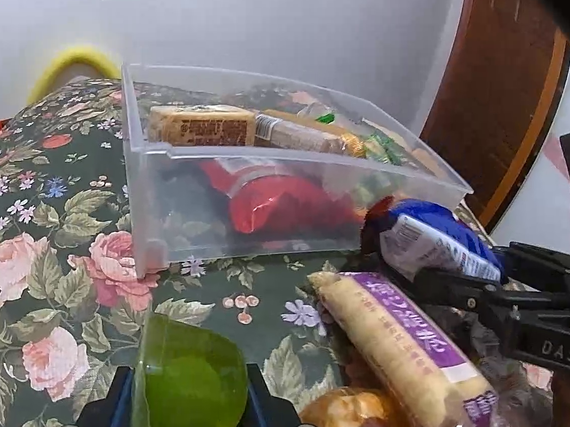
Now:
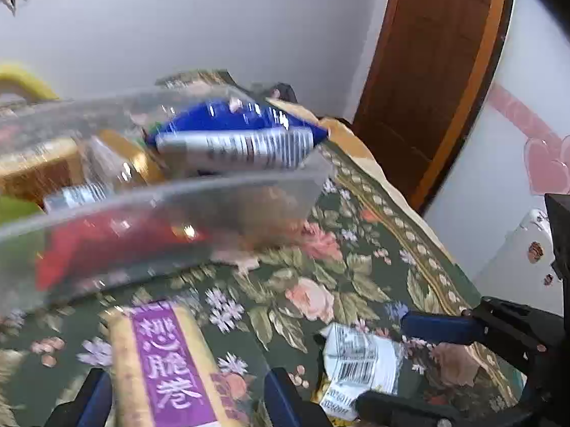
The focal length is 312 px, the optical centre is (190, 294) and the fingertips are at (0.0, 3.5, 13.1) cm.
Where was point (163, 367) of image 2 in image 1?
[409, 320]
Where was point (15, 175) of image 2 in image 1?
[194, 119]
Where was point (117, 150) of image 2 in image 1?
[305, 124]
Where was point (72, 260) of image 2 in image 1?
[274, 211]
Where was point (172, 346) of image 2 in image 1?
[404, 305]
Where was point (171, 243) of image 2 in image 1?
[353, 221]
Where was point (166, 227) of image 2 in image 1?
[352, 205]
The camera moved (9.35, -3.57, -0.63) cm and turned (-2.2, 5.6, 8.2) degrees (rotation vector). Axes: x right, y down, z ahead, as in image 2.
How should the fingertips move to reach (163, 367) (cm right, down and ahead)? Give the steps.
Same point in image 1: (409, 320)
Lens distortion: too large to triangulate
Estimated depth: about 12.3 cm
Right of the camera = (x - centre x) * depth / focal length = (163 - 190) * 12.3 / 312 = -1.1 cm
Down from the camera = (y - centre y) * depth / focal length = (367 - 294) * 12.3 / 312 = 2.9 cm
From the fingertips = (right, down, depth) - fingertips = (-1.1, 2.9, 12.3) - (0.0, 3.5, 13.1) = (-1.1, -0.6, -0.8) cm
Would the fingertips close on that exact spot? yes
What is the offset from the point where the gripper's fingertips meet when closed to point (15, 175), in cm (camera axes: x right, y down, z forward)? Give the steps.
Same point in image 1: (194, 119)
Lens distortion: too large to triangulate
Estimated depth: about 18.9 cm
Right of the camera: about -12.7 cm
Down from the camera: about -8.6 cm
From the fingertips = (right, down, depth) - fingertips = (-12.7, -8.6, 18.9) - (0.0, 3.5, 13.1) = (-12.7, -12.1, 5.8) cm
Would the fingertips close on that exact spot? no
